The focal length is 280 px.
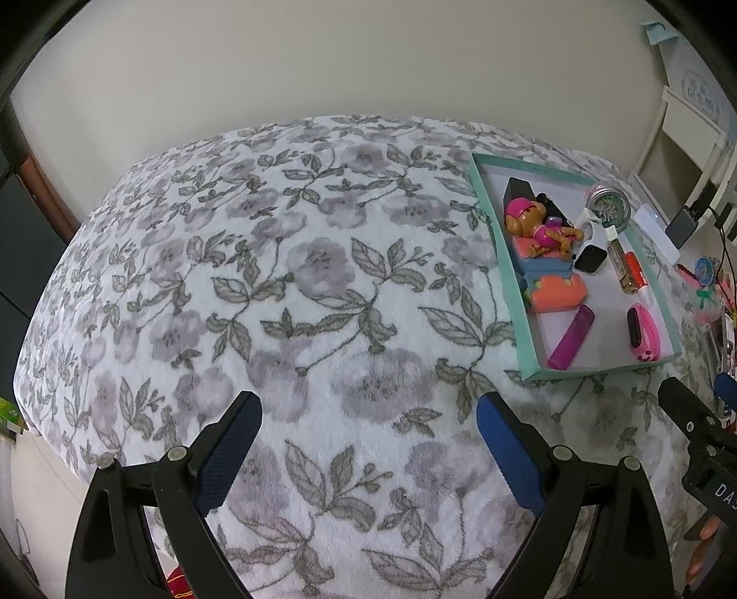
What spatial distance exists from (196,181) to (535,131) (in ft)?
2.134

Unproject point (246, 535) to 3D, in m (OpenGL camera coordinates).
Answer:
(-0.091, -0.164, -0.151)

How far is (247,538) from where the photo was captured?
0.150m

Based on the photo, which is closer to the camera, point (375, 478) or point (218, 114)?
point (375, 478)

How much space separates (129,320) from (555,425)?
0.451 m

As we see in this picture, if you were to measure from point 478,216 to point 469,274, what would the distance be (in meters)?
0.090

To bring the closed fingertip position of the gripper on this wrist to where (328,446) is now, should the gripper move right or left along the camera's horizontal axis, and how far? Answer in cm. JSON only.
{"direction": "left", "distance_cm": 2.8}

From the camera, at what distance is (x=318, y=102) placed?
0.441 m

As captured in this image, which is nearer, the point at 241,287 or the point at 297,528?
the point at 297,528

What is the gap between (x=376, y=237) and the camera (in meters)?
0.281

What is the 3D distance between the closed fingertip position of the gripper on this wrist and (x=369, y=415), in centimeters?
7.7

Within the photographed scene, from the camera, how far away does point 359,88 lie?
0.411m

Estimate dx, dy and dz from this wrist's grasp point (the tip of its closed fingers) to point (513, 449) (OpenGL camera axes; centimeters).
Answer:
(4.9, -0.9, 5.2)

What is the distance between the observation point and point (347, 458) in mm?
183

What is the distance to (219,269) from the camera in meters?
0.275

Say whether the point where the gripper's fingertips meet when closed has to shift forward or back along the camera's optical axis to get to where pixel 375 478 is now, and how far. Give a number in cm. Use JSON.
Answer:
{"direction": "forward", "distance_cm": 4.5}

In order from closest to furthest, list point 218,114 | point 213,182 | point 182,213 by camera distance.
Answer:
point 182,213, point 213,182, point 218,114

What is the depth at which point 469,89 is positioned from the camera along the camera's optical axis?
377mm

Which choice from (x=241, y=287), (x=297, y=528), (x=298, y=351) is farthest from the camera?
(x=241, y=287)

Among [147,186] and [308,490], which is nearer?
[308,490]

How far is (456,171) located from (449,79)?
0.244 m

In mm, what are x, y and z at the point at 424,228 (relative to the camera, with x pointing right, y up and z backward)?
(61, 93, -285)

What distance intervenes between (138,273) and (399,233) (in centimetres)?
34.3

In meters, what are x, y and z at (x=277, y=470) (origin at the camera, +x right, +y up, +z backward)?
(-0.066, -0.113, -0.179)

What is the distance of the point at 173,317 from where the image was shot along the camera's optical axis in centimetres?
24.9

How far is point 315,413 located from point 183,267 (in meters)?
0.237

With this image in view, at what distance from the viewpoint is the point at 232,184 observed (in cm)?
35.7
